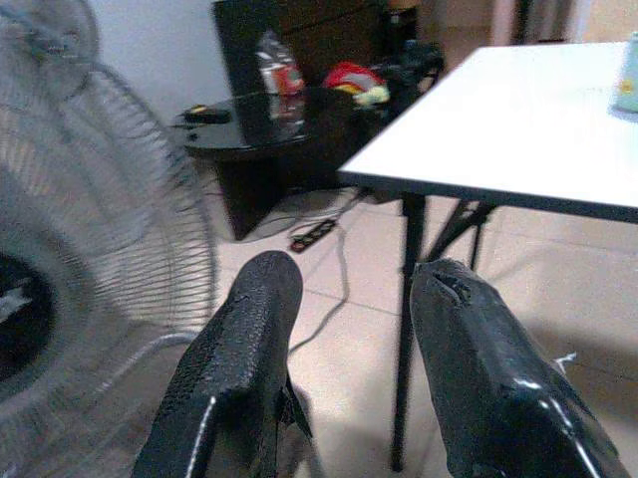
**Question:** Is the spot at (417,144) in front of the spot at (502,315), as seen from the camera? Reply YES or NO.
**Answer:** NO.

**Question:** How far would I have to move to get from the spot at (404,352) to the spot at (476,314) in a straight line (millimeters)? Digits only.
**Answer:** 575

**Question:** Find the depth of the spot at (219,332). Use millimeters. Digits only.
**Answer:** 67

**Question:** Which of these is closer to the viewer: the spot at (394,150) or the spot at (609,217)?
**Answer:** spot at (609,217)

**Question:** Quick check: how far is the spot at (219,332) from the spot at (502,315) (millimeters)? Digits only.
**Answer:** 47

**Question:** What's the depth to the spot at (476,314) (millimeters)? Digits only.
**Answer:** 69

